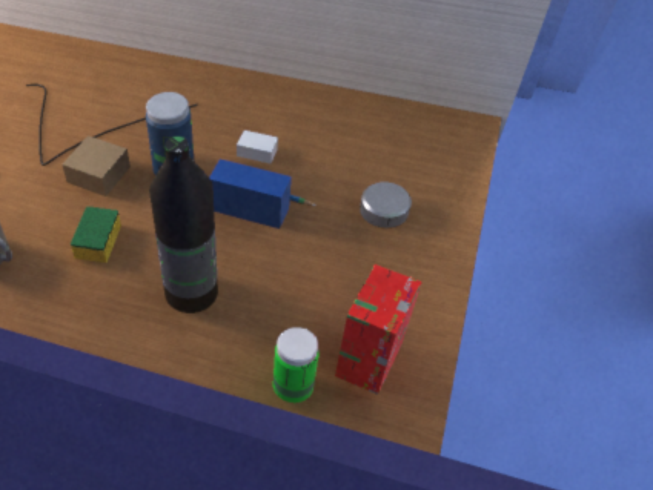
(1) What is the depth value of the bottle @ (185, 229) in cm?
Solution: 97.7
(2) which is nearer, the box @ (377, 327) or the point at (128, 166)
Solution: box @ (377, 327)
(3) How much distance separates the camera from the jar @ (295, 364) in cm?
Solution: 95.5
(4) Along the viewing direction, how far away is the point at (245, 155) in cm?
Solution: 136.7
(5) Please report the distance between the lens and the point at (106, 257). Answer in cm.
Solution: 117.0
